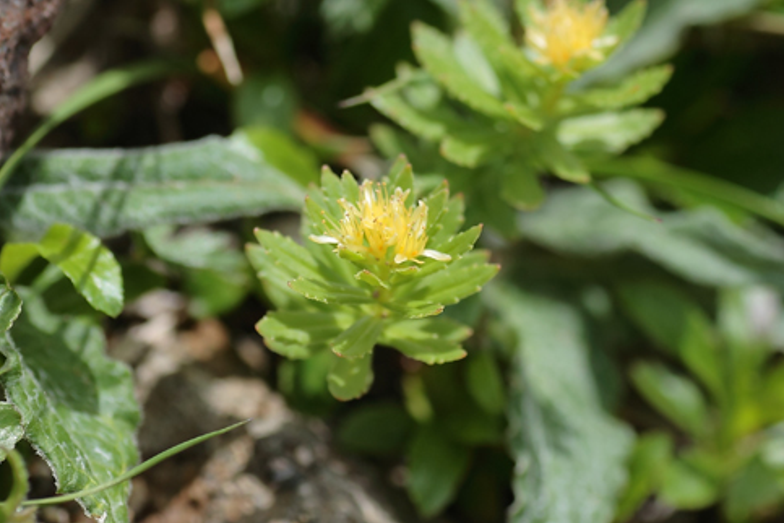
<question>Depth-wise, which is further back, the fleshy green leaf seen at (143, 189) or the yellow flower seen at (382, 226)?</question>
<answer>fleshy green leaf</answer>
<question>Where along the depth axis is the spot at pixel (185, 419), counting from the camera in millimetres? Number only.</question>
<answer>169</answer>
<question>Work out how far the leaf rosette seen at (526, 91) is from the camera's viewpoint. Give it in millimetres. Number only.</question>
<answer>163</answer>
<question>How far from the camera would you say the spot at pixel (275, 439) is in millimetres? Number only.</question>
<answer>169</answer>
